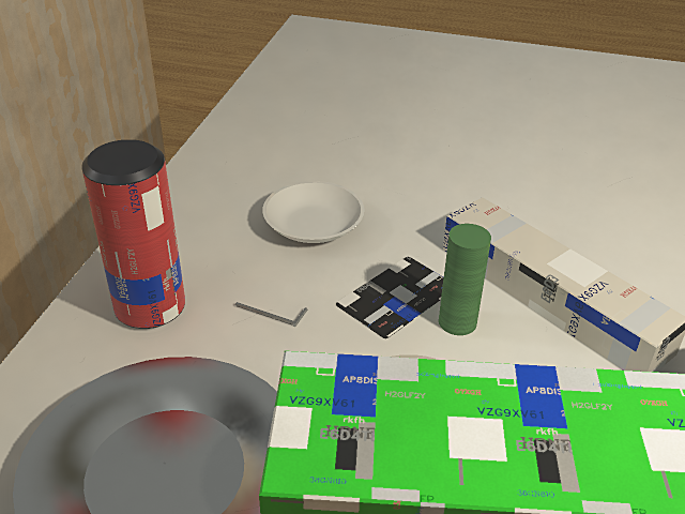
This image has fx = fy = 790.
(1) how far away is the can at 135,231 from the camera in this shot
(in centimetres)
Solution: About 52.4 cm
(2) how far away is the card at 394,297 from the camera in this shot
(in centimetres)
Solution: About 61.4 cm
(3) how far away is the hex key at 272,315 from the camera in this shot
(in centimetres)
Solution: About 59.3 cm
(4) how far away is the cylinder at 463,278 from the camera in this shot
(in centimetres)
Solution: About 54.9 cm
